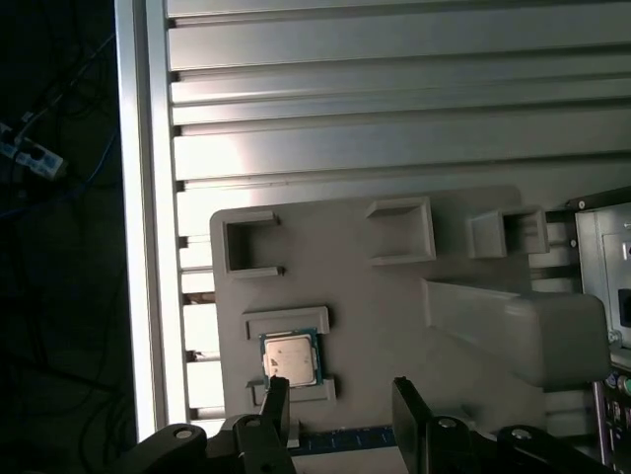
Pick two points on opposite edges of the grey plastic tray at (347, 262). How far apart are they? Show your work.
True size ≈ 15.5 cm
Edges: (367, 197), (385, 424)
Apparent size = √((385 − 367)² + (424 − 197)²) = 228 px
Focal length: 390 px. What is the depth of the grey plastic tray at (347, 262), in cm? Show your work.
Distance from the camera = focal length × true size ÷ apparent size = 390 × 15.5 ÷ 228 = 26.5 cm
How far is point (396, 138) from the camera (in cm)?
27.9
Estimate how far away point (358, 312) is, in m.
0.267
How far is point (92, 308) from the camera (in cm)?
107.7
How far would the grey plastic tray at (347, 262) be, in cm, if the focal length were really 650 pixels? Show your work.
Distance from the camera = focal length × true size ÷ apparent size = 650 × 15.5 ÷ 228 = 44.2 cm
